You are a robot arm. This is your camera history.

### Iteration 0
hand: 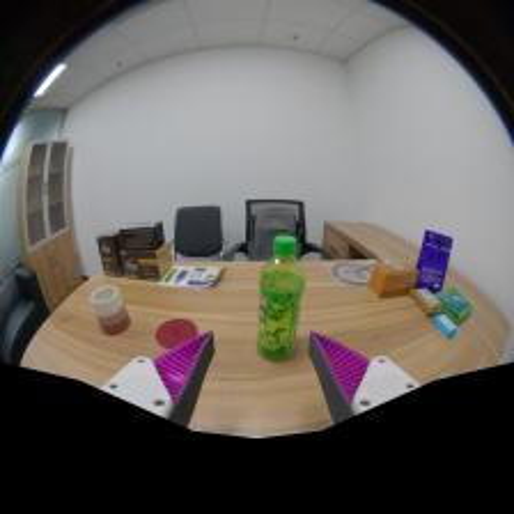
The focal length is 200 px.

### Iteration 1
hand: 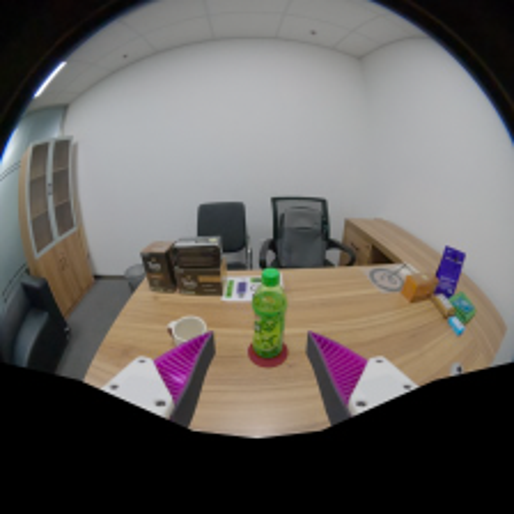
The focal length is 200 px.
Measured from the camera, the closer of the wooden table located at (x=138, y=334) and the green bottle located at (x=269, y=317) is the green bottle.
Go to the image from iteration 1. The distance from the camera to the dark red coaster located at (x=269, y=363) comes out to 378 millimetres.
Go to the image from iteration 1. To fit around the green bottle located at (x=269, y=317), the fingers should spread 52 millimetres.
